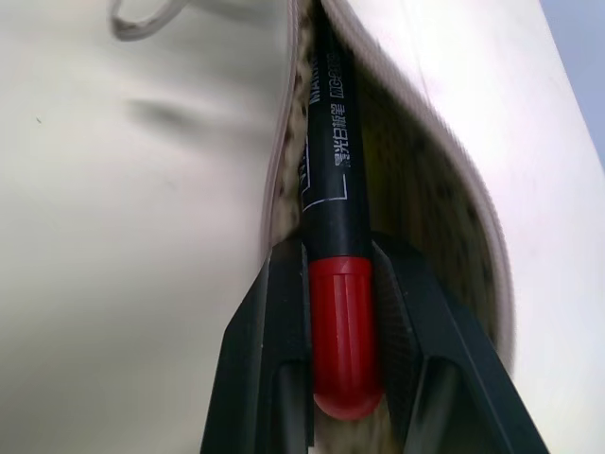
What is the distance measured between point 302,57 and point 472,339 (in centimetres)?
8.5

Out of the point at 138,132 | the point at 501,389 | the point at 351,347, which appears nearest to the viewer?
the point at 501,389

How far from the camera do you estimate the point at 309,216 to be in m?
0.092

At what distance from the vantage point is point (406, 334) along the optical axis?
6.2 cm

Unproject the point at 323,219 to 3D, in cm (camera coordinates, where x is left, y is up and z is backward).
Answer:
(-0.6, 0.2, -8.9)

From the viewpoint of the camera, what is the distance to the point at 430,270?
2.97 inches

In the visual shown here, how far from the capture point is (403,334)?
0.064 meters

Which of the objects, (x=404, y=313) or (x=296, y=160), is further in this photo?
(x=296, y=160)

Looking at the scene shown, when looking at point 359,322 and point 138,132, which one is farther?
point 138,132

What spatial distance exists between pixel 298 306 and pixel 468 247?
0.049 meters

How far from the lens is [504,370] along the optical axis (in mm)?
58

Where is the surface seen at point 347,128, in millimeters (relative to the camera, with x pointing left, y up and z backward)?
(-13, 26, -99)

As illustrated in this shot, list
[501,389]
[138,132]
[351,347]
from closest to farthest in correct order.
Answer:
[501,389] → [351,347] → [138,132]

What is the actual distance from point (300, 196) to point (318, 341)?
39 millimetres

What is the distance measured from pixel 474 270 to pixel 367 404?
41mm

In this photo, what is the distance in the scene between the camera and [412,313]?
65mm

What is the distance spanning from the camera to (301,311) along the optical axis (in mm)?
67

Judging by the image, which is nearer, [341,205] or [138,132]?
[341,205]

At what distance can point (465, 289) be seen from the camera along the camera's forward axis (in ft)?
0.302

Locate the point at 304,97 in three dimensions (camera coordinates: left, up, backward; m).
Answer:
(-0.002, 0.036, -0.103)

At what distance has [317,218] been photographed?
0.295 ft

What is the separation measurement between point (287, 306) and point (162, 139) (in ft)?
0.391
